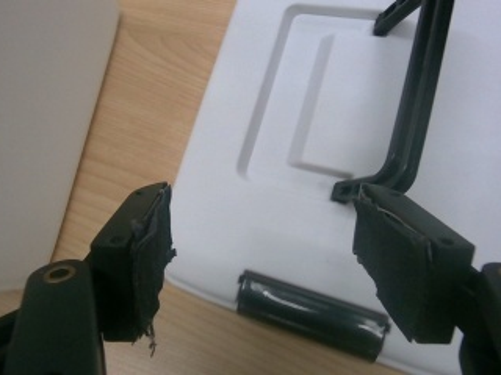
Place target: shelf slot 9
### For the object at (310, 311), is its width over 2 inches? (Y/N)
N

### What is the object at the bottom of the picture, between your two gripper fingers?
It is a dark, glossy cylinder-shaped piece.

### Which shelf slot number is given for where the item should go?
The item should go in shelf slot 9.

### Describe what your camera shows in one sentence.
Two dark gripper fingers are open over a white panel with a dark handle-like bar and a dark cylindrical piece, on a light wood-grain surface.

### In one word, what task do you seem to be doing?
Grasping

